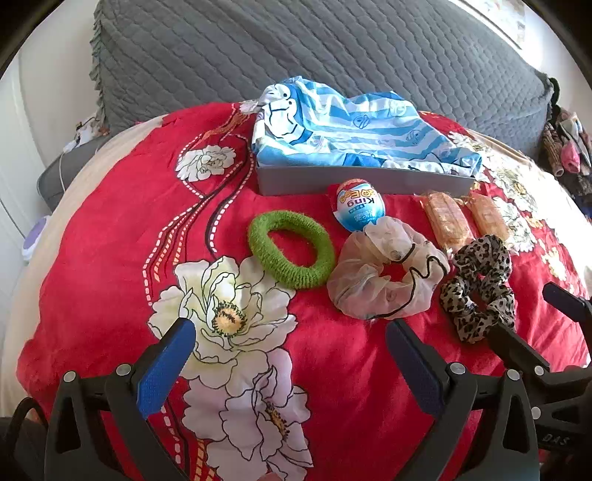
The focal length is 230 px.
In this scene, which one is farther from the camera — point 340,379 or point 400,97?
point 400,97

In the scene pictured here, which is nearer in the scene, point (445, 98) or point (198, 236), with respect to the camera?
point (198, 236)

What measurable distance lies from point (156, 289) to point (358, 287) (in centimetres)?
16.4

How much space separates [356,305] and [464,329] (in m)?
0.101

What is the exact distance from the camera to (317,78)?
505 mm

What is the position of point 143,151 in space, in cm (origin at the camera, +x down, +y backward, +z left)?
(-17.5, -30.2, 25.7)

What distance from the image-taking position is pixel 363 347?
148 millimetres

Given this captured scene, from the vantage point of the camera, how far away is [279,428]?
0.112m

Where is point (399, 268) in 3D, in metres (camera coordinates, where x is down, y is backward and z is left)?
(0.012, -0.168, -0.084)

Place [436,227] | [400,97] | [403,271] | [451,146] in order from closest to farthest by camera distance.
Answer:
1. [403,271]
2. [436,227]
3. [451,146]
4. [400,97]

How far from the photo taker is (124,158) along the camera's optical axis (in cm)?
27.5

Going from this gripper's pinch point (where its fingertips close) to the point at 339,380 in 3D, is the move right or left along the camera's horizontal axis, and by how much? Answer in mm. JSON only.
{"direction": "right", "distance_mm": 31}

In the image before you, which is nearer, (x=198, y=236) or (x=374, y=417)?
(x=374, y=417)

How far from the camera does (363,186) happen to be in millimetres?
206

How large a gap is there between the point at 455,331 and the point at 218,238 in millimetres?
235

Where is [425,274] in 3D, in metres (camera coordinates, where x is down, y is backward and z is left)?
(0.015, -0.145, -0.096)

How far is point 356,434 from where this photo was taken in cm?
11.2

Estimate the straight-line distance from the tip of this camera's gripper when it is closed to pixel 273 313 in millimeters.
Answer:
44

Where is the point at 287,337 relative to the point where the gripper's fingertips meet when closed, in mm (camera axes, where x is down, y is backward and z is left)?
(21, -13, 3)

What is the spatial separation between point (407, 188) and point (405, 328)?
0.715 feet

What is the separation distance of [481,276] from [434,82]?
0.749 metres

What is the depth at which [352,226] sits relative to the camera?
0.683 ft

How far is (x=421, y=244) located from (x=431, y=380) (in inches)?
4.75

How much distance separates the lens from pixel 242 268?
0.667 feet

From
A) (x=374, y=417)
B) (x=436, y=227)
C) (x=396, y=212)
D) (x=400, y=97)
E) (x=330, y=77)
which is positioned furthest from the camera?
(x=330, y=77)

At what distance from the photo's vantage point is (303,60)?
0.465 m

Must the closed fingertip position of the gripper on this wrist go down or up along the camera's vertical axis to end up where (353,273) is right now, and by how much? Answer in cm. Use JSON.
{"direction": "up", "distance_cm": 2.0}
